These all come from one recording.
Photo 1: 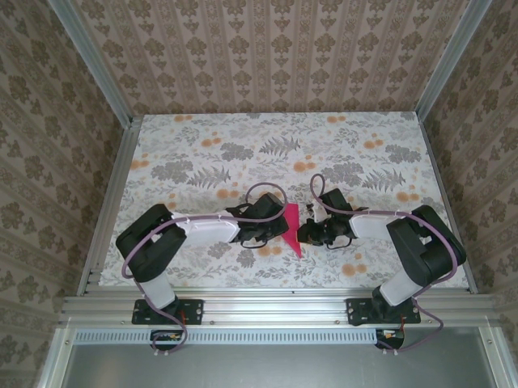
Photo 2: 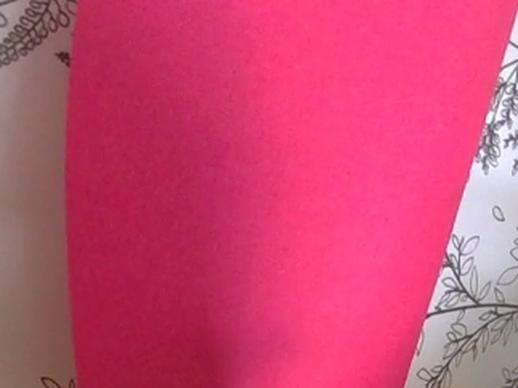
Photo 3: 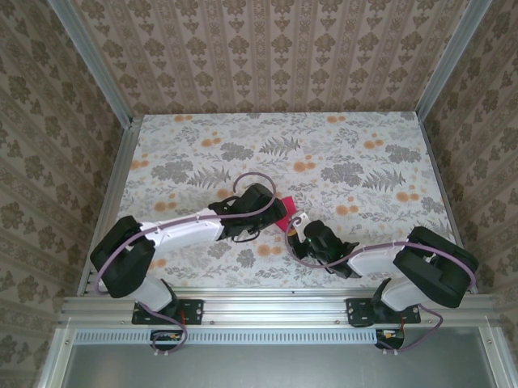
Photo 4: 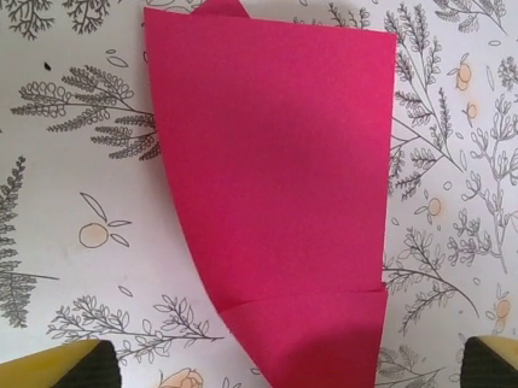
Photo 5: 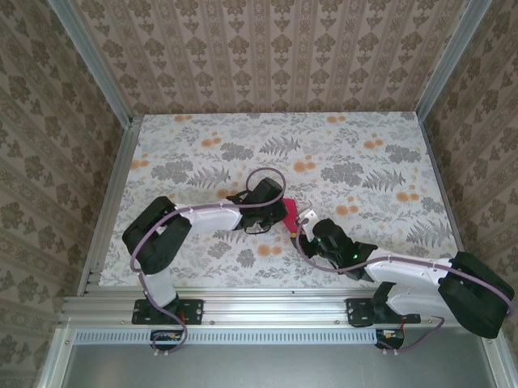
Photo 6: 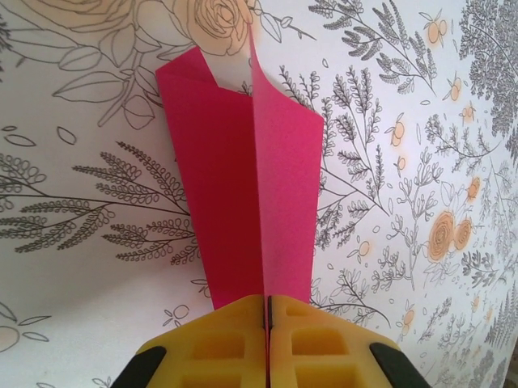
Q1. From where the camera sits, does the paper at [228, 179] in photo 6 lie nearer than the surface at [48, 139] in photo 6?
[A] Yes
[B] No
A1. [B]

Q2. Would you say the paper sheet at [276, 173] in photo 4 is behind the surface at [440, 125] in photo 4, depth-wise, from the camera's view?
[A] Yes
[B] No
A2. [B]

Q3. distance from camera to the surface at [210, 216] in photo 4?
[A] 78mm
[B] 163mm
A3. [B]

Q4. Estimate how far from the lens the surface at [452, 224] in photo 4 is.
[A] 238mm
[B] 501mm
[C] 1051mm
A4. [A]

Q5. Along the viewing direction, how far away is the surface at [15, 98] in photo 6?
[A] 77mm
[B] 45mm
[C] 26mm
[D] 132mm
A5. [A]

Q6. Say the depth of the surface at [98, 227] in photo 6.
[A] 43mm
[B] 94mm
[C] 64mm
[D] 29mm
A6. [B]

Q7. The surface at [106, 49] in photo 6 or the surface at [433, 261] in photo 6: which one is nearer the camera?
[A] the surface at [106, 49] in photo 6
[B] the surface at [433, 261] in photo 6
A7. [A]

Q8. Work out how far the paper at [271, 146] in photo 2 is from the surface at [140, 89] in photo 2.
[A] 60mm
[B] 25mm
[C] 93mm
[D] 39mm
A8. [B]

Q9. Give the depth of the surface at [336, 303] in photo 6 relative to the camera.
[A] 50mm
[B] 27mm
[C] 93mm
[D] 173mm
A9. [D]

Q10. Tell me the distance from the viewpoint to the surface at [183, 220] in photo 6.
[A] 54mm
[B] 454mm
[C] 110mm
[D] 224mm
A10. [C]

